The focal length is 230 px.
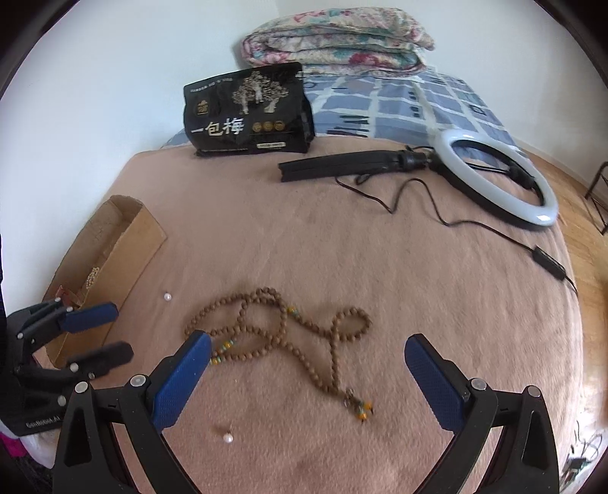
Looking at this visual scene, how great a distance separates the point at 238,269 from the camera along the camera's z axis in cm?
24.2

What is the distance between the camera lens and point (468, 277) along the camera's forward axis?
0.643ft

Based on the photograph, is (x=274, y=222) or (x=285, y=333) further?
(x=274, y=222)

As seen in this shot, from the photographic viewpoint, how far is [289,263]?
236mm

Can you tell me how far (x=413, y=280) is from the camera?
20.6 centimetres

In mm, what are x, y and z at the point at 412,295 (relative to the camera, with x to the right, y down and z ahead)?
(98, 29, 198)

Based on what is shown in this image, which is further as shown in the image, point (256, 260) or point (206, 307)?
point (256, 260)

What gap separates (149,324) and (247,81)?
368 millimetres

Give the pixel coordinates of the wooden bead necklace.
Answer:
(281, 338)

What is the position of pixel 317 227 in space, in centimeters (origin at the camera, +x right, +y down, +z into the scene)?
(1.3, -4.1, 25.7)

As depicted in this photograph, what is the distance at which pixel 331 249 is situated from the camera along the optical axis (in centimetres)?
23.9

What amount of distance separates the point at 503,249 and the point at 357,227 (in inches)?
7.34

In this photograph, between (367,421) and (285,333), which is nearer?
(367,421)

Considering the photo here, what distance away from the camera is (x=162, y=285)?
246 mm

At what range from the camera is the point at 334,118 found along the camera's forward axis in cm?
44.3

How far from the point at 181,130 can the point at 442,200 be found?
0.755m

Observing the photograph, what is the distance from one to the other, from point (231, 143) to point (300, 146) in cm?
12.2

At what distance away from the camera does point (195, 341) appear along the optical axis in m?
0.094
